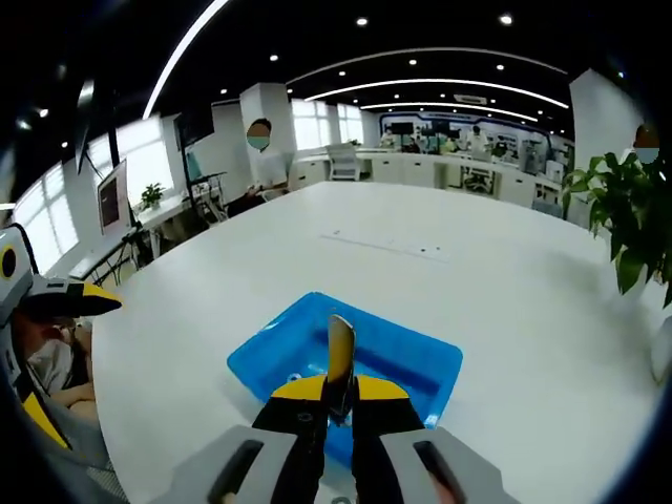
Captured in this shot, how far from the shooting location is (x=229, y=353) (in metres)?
0.233

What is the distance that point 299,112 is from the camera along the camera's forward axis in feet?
14.074

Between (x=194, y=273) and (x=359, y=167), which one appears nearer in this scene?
(x=194, y=273)

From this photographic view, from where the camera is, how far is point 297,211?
0.683 metres

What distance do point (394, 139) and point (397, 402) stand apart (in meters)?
5.471

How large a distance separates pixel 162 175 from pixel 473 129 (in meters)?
6.284

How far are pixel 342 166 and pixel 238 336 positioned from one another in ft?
9.312

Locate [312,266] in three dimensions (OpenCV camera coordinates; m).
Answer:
(-0.047, -0.002, 0.388)

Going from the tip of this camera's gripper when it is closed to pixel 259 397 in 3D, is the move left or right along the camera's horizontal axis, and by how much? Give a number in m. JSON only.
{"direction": "left", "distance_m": 0.066}

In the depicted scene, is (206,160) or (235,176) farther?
(235,176)

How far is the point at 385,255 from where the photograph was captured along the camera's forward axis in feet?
1.291

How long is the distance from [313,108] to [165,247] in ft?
15.703

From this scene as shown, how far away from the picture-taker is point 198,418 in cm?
15.4

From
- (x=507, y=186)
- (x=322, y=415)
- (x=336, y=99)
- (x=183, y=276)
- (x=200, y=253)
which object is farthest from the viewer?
(x=336, y=99)

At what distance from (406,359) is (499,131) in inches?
250.54

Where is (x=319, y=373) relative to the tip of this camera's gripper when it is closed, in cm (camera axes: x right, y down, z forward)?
(-2.3, 4.4, 7.8)

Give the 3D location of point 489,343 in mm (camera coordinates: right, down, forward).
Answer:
(175, 89, 203)

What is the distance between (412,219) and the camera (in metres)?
0.534

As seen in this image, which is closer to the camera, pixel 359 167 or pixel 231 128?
pixel 359 167

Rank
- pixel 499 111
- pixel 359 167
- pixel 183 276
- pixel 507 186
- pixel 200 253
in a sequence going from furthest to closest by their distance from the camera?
1. pixel 499 111
2. pixel 359 167
3. pixel 507 186
4. pixel 200 253
5. pixel 183 276

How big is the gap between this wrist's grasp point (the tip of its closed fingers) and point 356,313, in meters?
0.085

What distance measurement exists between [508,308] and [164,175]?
4.611 m

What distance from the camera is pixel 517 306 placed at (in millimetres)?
240

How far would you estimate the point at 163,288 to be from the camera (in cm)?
37.6

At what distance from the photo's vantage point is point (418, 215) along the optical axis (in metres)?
0.556

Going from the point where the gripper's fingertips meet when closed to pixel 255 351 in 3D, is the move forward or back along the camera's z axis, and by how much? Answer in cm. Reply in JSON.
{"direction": "forward", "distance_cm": 6.2}

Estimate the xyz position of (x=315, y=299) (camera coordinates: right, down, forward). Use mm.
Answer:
(-25, 34, 233)
